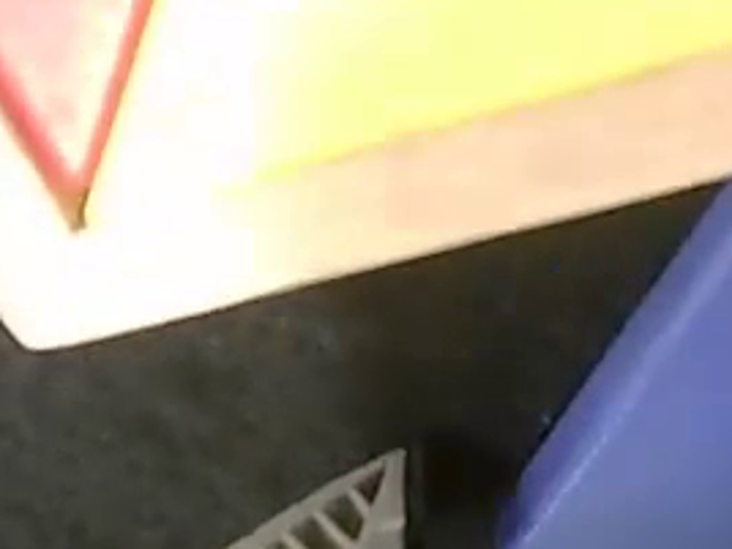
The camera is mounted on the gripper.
> Depth to the blue-violet triangle at x=722, y=452, please. I need it in centimeters.
10.4 cm.
> Give me the range from the camera to point x=312, y=23. I need it in centimeters.
8.9 cm.
> How much distance separates the camera from point x=34, y=340? I need it in centimeters.
10.9 cm.
> Please report the distance between the lens and point x=506, y=116. I need it in centimeters.
9.1 cm.
> How much distance separates the camera from point x=135, y=271? I need it in centimeters.
10.4 cm.
> From the camera's viewpoint, is point x=233, y=460 closer in than point x=359, y=247? (yes/no)
No.
> In this picture, how far from the camera is point x=512, y=495? I need it in centimeters.
11.9 cm.
